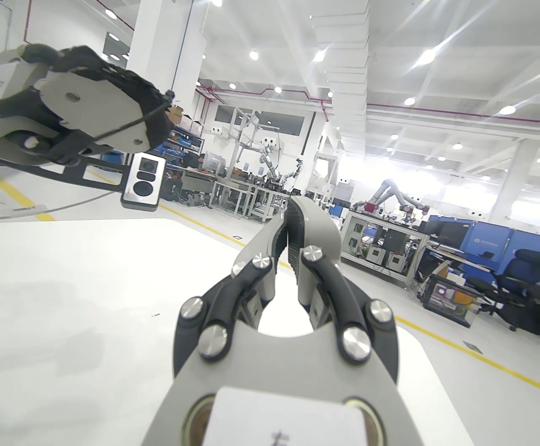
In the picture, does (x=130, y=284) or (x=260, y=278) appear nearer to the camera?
(x=260, y=278)

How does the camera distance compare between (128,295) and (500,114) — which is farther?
(500,114)

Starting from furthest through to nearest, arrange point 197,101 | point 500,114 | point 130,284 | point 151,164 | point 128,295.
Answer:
point 197,101
point 500,114
point 130,284
point 128,295
point 151,164

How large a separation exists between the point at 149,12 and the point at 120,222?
643.8 cm

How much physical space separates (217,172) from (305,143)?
12.869 ft

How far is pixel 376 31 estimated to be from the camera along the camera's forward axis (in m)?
4.594

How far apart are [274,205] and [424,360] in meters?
4.434

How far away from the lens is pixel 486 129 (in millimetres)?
5190

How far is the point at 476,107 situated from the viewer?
5026 mm

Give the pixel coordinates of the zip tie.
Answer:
(125, 123)

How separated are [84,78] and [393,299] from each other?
2.995 m

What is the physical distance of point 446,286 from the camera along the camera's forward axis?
2.415 meters

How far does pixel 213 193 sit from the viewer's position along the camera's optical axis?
14.206 feet

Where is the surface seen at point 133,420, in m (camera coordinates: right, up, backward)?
(-0.159, -0.221, -0.194)

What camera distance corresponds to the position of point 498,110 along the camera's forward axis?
4737 millimetres

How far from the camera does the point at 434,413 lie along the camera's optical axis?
1.012 ft

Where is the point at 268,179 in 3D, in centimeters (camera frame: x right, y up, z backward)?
(-41.5, 68.1, -445.9)

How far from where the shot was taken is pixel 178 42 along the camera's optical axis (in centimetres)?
472.0
